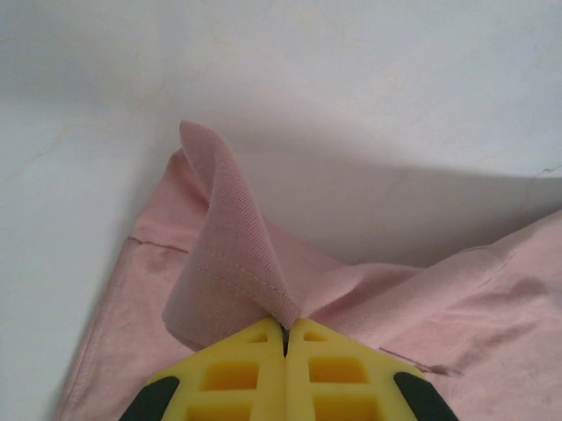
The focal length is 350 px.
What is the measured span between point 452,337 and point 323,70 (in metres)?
0.213

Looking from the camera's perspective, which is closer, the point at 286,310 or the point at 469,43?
the point at 286,310

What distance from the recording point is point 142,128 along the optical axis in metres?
0.196

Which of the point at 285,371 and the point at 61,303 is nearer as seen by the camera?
the point at 285,371

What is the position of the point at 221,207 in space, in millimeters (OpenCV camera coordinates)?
(-19, -1, 110)

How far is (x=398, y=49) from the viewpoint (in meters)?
0.245

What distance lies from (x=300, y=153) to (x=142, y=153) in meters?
0.096

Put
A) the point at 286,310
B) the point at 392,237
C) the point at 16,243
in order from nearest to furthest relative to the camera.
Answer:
the point at 286,310, the point at 16,243, the point at 392,237

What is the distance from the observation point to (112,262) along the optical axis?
0.191 meters

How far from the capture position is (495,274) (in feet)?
0.819

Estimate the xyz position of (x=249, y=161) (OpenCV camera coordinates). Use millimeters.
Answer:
(-20, -30, 214)

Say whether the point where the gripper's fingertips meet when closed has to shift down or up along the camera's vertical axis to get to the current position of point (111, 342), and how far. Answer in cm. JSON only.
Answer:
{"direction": "down", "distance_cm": 3.9}

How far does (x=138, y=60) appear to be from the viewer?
0.195 metres

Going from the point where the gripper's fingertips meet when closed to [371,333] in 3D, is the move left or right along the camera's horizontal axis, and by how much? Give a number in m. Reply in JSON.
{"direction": "right", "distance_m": 0.053}

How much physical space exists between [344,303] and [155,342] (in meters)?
0.114

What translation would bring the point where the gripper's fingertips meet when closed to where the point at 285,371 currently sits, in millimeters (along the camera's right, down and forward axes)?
(-1, -4, -28)

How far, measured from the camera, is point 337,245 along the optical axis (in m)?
0.232

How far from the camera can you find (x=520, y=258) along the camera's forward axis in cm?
26.3

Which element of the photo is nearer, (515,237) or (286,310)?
(286,310)

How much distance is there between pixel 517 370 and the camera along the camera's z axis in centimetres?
27.5

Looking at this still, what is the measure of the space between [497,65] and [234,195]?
0.271 meters

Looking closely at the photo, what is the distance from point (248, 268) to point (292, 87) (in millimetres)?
156

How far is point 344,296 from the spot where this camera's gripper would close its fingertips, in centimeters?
12.8

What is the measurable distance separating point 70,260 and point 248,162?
0.371ft

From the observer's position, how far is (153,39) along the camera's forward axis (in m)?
0.197

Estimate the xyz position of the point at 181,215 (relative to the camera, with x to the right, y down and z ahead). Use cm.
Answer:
(-5.8, 0.3, 20.0)

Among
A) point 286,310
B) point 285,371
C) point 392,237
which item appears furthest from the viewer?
point 392,237
